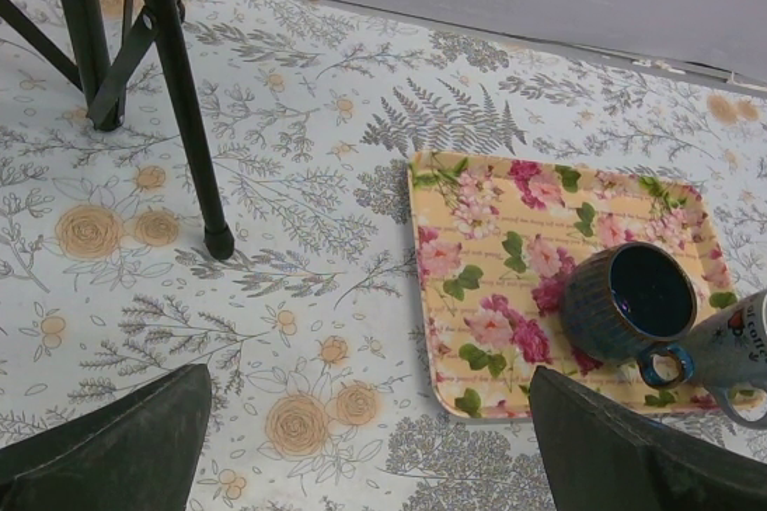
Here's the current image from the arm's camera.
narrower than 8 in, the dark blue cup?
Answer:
Yep.
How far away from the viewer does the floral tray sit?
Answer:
The floral tray sits about 17.5 in away.
